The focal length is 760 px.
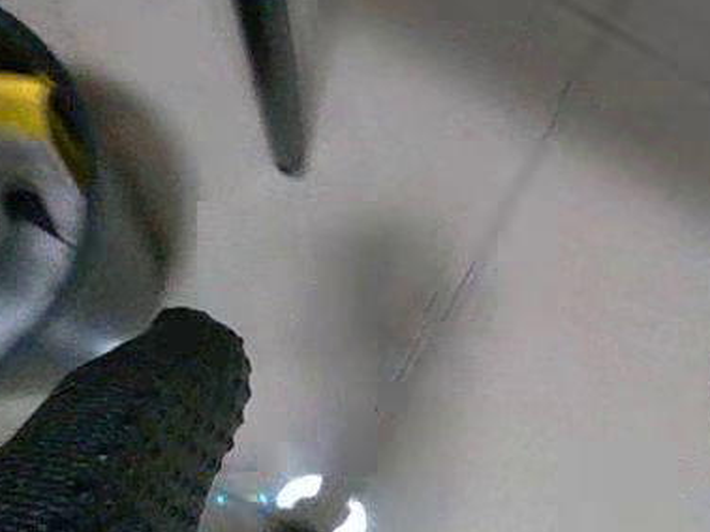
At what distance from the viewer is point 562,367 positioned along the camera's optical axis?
0.644 meters

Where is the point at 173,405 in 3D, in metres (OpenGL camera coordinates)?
(-0.019, -0.015, -0.083)

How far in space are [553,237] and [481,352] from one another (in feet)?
0.394

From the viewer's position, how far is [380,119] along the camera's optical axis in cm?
68.3

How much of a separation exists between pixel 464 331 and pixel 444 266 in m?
0.059

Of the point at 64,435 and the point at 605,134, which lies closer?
the point at 64,435

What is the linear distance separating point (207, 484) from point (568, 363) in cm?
59.0

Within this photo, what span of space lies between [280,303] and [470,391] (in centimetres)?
17.7

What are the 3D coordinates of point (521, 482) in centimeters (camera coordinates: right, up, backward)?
(13.8, -18.1, -62.8)

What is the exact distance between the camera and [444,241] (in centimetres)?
66.4

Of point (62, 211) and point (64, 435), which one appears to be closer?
point (64, 435)

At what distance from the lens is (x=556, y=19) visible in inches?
27.91

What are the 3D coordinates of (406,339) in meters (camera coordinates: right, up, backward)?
(0.043, -0.062, -0.651)

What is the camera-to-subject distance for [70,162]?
508 millimetres

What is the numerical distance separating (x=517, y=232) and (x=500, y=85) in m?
0.137

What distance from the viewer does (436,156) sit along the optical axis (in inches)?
26.66

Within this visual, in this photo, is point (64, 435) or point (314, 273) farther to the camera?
point (314, 273)

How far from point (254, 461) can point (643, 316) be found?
0.354 meters

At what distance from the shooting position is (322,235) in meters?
0.665

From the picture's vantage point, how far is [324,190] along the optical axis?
67.2 centimetres

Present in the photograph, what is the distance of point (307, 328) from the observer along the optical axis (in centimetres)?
65.3
